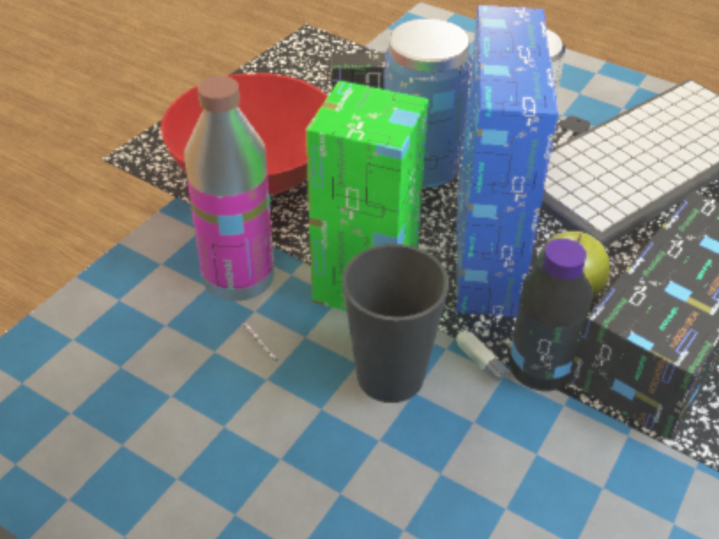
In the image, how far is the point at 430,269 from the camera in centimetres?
67.8

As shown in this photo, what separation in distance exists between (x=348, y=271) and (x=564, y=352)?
0.18 m

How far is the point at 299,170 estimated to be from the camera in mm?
828

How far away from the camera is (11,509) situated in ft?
2.13

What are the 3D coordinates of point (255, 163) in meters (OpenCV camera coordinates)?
(-0.081, -0.083, 0.699)

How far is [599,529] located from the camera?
63.8cm

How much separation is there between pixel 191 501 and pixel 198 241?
0.705 feet

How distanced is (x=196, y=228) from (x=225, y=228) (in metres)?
0.03

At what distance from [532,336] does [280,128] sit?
1.286 feet

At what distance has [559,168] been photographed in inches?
35.36

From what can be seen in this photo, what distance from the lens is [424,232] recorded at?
851 millimetres

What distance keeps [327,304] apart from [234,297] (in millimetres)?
81

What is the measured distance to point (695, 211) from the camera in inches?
29.79

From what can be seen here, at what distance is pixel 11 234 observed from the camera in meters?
2.04

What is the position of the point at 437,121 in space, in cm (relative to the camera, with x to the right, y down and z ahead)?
(7.3, -13.9, 83.3)

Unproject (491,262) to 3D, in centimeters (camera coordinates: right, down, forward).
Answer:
(10.8, -0.6, 73.2)

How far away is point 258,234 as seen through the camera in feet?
2.45
